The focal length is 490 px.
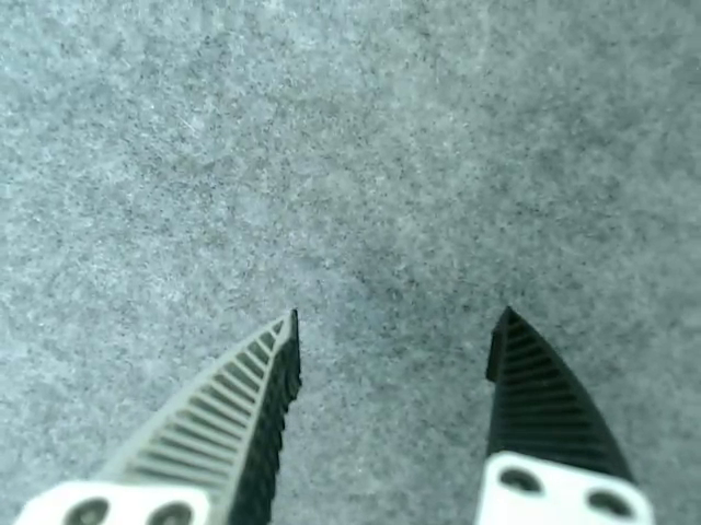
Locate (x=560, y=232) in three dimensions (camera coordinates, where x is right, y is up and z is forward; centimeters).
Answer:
(7.1, 1.1, 16.9)

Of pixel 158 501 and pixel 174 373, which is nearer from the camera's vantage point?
pixel 158 501

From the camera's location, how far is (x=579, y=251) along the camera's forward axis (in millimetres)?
170

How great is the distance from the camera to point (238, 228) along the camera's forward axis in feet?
0.537

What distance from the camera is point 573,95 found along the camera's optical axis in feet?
0.550

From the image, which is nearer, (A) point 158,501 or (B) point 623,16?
(A) point 158,501

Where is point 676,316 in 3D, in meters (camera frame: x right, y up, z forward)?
(0.114, -0.018, 0.174)

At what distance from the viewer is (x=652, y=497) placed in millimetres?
177

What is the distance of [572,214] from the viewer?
0.169 meters

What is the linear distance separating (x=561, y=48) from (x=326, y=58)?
7.9 centimetres

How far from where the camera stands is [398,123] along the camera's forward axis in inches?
6.41

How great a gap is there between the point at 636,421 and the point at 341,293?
0.114m

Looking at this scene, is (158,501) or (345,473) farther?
(345,473)

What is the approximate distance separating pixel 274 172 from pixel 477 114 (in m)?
0.070

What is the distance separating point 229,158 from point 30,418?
108mm

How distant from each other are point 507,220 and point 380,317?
0.177 ft

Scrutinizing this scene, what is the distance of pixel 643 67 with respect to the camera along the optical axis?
0.555 ft

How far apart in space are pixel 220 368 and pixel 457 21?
13.3 cm

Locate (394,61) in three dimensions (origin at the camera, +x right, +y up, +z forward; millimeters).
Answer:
(14, 66, 162)

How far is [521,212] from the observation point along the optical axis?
167mm

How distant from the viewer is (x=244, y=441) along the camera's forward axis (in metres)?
0.087
